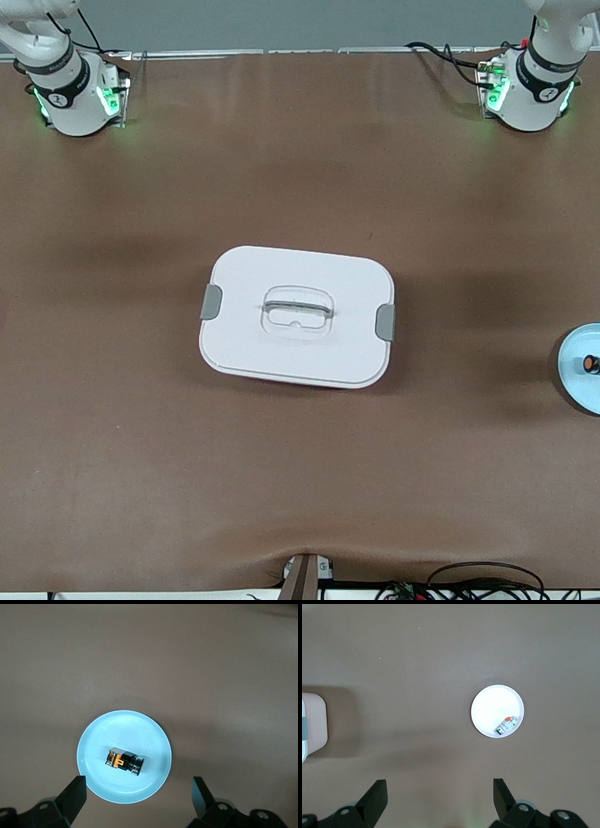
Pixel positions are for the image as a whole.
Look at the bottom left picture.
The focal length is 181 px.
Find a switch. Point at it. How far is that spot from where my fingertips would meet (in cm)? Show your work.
Where the fingertips would meet: at (139, 786), depth ≈ 16.4 cm
Switch: at (125, 761), depth ≈ 33.3 cm
Ahead = object depth − fingertip depth = 33.3 − 16.4 = 16.9 cm
Right of the fingertips ≈ -3.6 cm
Down from the fingertips ≈ 1.9 cm
Straight-line distance = √(ahead² + right² + down²) = √(16.9² + (-3.6)² + 1.9²) = 17.4 cm
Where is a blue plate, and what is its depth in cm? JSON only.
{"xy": [93, 744], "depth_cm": 36.7}
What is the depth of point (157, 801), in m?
0.377
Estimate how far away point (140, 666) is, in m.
0.366
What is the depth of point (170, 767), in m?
0.374
